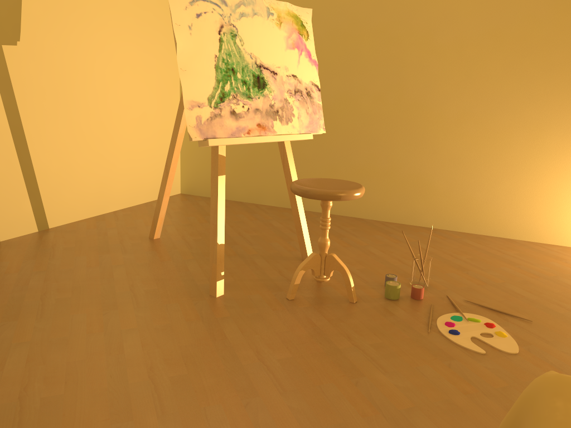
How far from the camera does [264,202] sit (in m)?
4.37

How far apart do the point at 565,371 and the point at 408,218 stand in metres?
2.13

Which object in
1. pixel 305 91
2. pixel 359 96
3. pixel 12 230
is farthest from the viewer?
pixel 359 96

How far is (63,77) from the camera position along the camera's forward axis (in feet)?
10.8

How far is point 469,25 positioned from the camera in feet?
11.3

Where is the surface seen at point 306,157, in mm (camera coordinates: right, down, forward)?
(179, -467, 4122)

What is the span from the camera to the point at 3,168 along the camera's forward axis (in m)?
2.99

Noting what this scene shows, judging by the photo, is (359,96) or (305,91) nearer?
(305,91)

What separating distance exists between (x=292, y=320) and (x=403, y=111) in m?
2.19

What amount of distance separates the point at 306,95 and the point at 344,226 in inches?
49.3

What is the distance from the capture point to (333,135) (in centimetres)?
399

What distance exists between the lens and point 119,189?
12.9ft

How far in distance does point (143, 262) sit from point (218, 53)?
123cm

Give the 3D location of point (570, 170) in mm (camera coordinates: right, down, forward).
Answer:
(1939, -298, 3368)

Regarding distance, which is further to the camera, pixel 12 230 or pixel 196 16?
pixel 12 230

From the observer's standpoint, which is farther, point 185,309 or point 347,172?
point 347,172

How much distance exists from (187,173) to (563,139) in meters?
3.09

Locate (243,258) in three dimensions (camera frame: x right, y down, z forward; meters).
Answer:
(-0.25, 0.26, 2.92)

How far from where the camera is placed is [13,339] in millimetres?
1876

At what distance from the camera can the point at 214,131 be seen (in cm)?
226

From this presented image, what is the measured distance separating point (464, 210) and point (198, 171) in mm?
2341

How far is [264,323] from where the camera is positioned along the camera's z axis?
6.88 ft

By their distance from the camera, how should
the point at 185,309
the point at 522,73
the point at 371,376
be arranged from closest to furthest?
the point at 371,376 → the point at 185,309 → the point at 522,73
